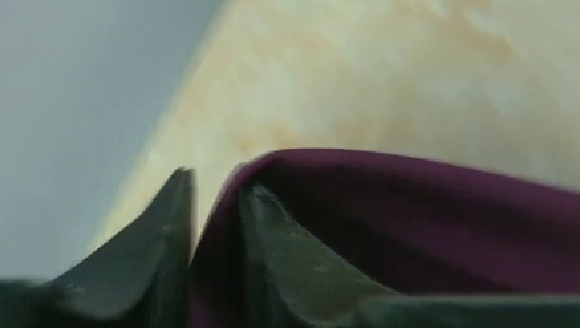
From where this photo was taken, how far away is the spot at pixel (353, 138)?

about 245 millimetres

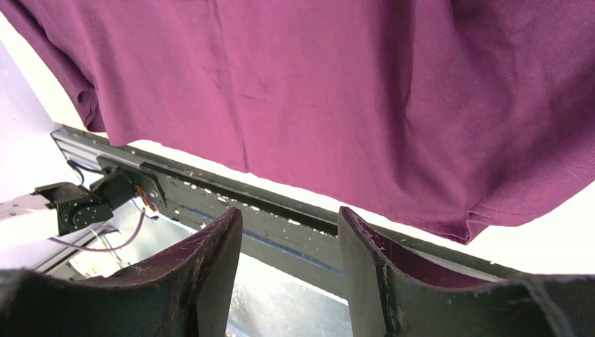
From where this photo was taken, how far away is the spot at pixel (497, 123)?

about 198 millimetres

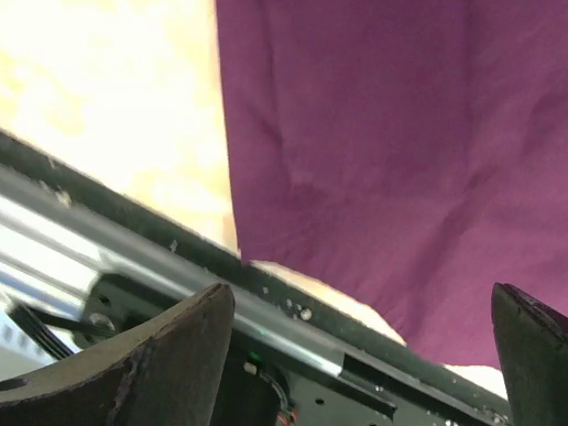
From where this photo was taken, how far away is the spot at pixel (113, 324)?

about 301 millimetres

